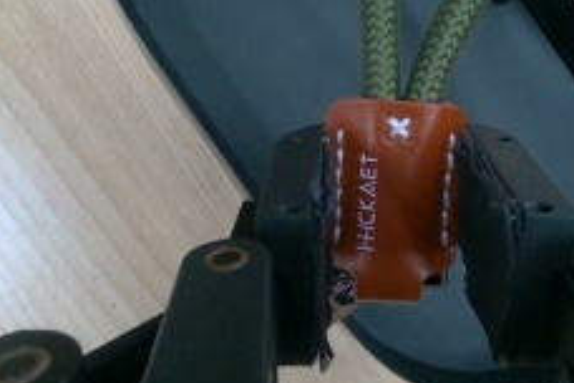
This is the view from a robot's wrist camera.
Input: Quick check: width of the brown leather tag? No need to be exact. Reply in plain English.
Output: I'd say 2 centimetres.
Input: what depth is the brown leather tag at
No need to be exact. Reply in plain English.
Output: Estimated at 8 centimetres.
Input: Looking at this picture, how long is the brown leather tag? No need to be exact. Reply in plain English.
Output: I make the brown leather tag about 3 centimetres.
